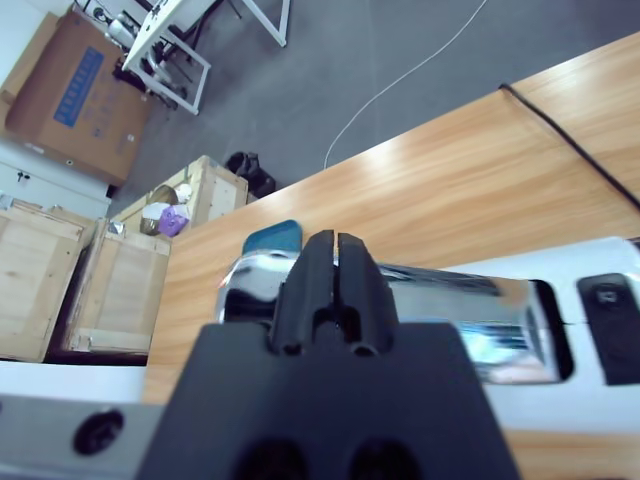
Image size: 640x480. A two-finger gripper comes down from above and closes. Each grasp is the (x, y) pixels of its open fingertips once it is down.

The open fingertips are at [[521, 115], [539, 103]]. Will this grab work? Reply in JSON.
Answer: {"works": true}

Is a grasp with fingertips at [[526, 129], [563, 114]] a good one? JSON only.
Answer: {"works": true}

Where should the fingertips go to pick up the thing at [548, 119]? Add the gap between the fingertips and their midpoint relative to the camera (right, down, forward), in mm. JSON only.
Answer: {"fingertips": [[534, 128], [555, 114]], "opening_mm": 28, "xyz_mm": [280, -171, 380]}

